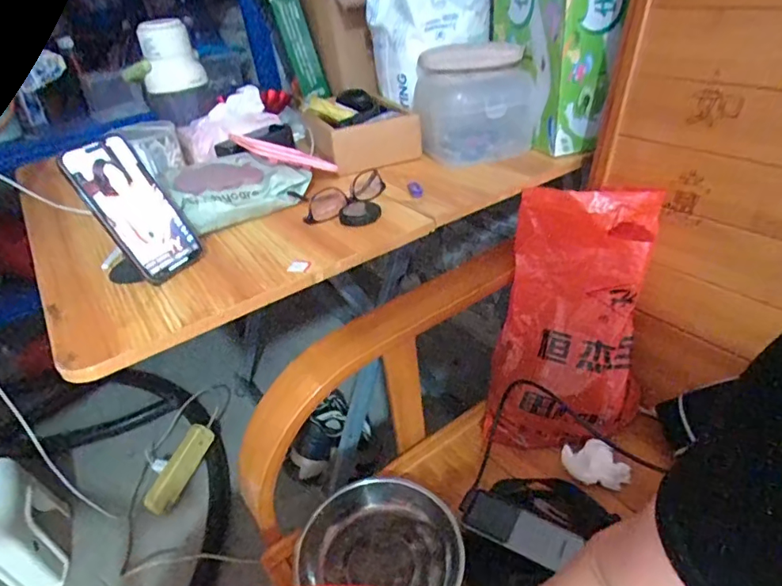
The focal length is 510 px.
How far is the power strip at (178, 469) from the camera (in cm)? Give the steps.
Edges: (206, 426), (152, 513)
Real size across the view ≈ 21.9 cm
Apparent size = √((206 − 152)² + (513 − 426)²) = 102 px
Distance = focal length × real size ÷ apparent size = 510 × 21.9 ÷ 102 = 109.5 cm
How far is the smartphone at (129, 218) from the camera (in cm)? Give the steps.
Edges: (85, 144), (180, 271)
Real size across the view ≈ 17.5 cm
Apparent size = √((180 − 85)² + (271 − 144)²) = 159 px
Distance = focal length × real size ÷ apparent size = 510 × 17.5 ÷ 159 = 56.1 cm
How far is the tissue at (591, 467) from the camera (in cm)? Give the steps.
Edges: (566, 444), (612, 490)
Real size across the view ≈ 8.3 cm
Apparent size = √((612 − 566)² + (490 − 444)²) = 65 px
Distance = focal length × real size ÷ apparent size = 510 × 8.3 ÷ 65 = 65.1 cm
